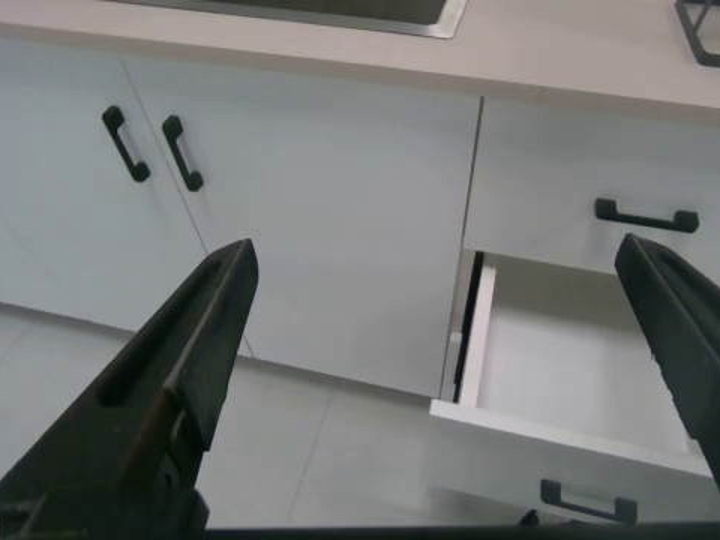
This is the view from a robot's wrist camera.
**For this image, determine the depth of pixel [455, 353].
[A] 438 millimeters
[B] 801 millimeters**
B

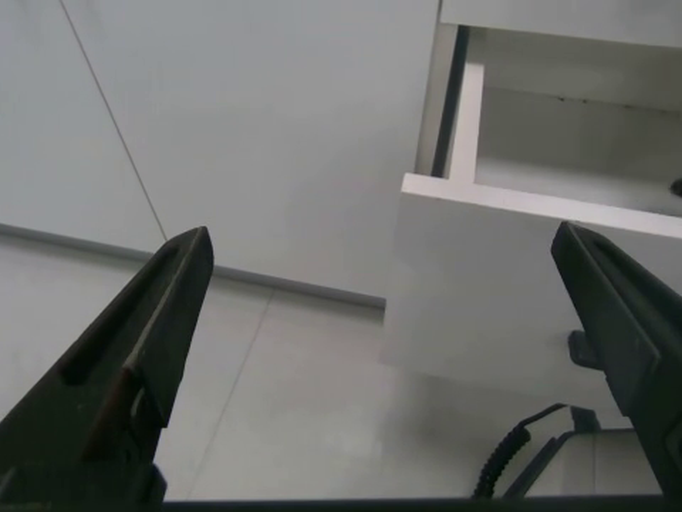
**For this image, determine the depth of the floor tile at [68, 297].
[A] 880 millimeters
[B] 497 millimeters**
A

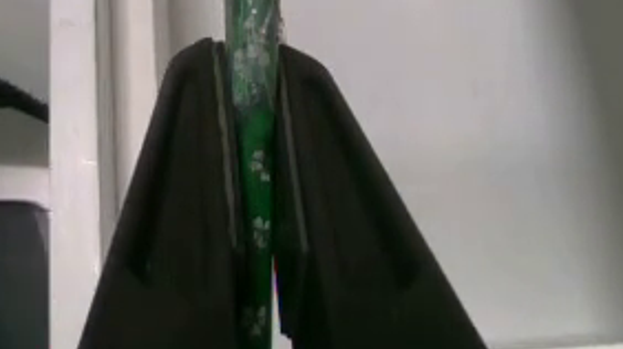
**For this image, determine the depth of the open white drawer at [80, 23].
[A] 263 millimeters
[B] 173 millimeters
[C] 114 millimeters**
A

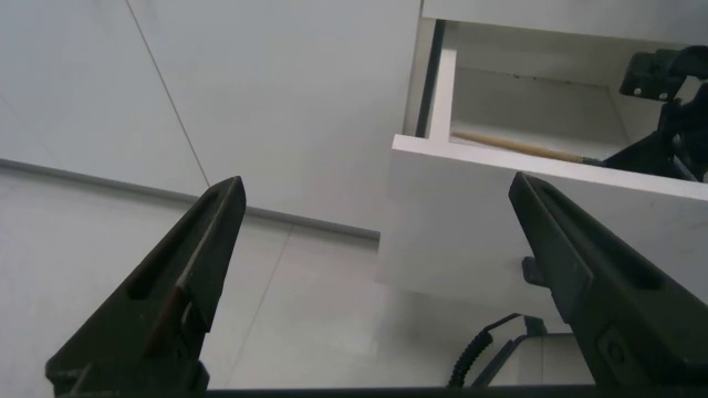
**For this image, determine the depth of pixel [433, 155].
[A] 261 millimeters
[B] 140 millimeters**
A

